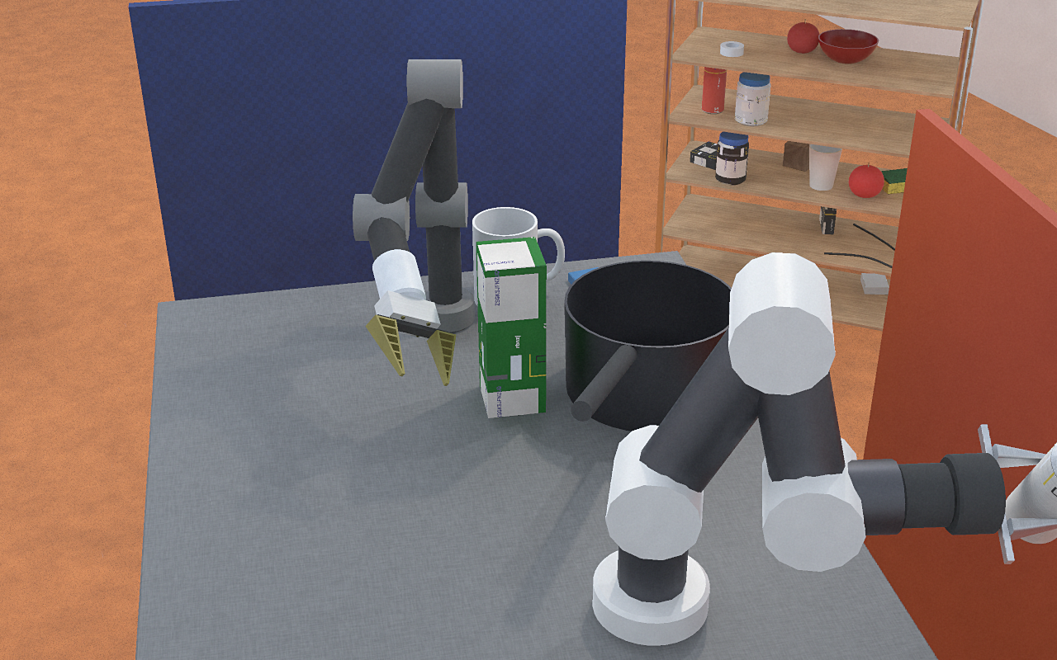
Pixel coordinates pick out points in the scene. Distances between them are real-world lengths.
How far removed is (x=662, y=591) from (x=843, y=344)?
2.08 meters

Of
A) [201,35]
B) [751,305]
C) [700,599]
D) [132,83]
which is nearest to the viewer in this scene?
[751,305]

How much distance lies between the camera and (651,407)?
1.51 m

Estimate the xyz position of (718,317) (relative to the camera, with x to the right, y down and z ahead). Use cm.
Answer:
(22.6, -1.5, 161.4)

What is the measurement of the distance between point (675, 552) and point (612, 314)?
1.703ft

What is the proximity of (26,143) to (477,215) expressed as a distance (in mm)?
2963

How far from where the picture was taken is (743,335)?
42.03 inches

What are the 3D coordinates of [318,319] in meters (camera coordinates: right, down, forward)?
(-0.270, -0.013, 1.747)

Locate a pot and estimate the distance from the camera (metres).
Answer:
(642, 319), 1.675 metres

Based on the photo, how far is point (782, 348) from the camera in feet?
3.51

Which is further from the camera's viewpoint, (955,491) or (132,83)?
(132,83)

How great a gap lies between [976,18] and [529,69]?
56.41 inches

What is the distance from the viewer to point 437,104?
5.059 feet

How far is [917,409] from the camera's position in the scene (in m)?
1.98

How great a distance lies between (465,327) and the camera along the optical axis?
1719mm

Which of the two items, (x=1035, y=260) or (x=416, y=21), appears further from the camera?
(x=416, y=21)

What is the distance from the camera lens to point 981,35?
448.4 centimetres

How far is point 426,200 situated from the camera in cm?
163.3
